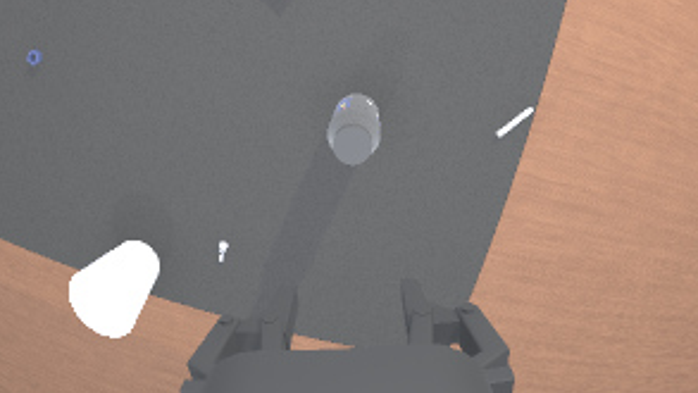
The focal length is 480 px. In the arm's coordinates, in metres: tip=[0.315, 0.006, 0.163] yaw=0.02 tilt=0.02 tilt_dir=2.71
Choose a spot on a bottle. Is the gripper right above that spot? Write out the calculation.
Bottle: pixel (353, 134)
Where the gripper would land: (359, 155)
Offset right in the image: about -0.003 m
Offset up in the image: about 0.017 m
Image right, in the arm's axes = (cos(yaw), sin(yaw)) = (cos(0.02), sin(0.02)) = (1.000, 0.020)
Image up, in the arm's axes = (-sin(yaw), cos(yaw)) = (-0.020, 1.000)
Move = offset right * image right + offset up * image up = -0.003 * (1.000, 0.020) + 0.017 * (-0.020, 1.000) = (-0.003, 0.017) m
Goal = tip + move = (0.315, 0.006) + (-0.003, 0.017) = (0.312, 0.023) m
Distance to move = sqrt((-0.003)^2 + 0.017^2) = 0.017 m
Lined up (within 0.02 m)? 0.017 < 0.02, so yes
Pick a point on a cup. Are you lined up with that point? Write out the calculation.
Cup: pixel (106, 298)
Where the gripper would land: (359, 155)
Offset right in the image: about -0.310 m
Offset up in the image: about -0.174 m
Image right, in the arm's axes = (cos(yaw), sin(yaw)) = (cos(0.02), sin(0.02)) = (1.000, 0.020)
Image up, in the arm's axes = (-sin(yaw), cos(yaw)) = (-0.020, 1.000)
Move = offset right * image right + offset up * image up = -0.310 * (1.000, 0.020) + (-0.174) * (-0.020, 1.000) = (-0.307, -0.180) m
Goal = tip + move = (0.315, 0.006) + (-0.307, -0.180) = (0.008, -0.174) m
Distance to move = sqrt((-0.307)^2 + (-0.180)^2) = 0.356 m
Lined up (within 0.02 m)? 0.356 >= 0.02, so no
